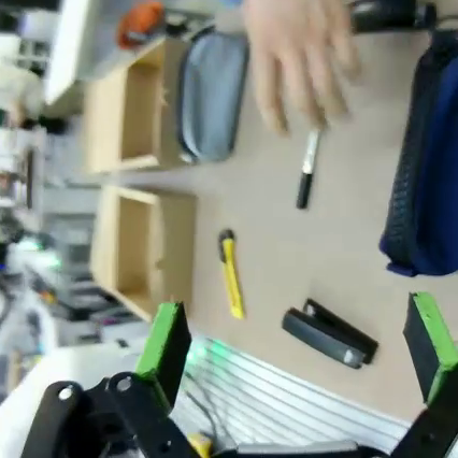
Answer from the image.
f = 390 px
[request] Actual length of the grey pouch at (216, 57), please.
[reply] Approximately 8.5 inches
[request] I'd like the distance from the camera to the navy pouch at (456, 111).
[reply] Approximately 12.5 inches
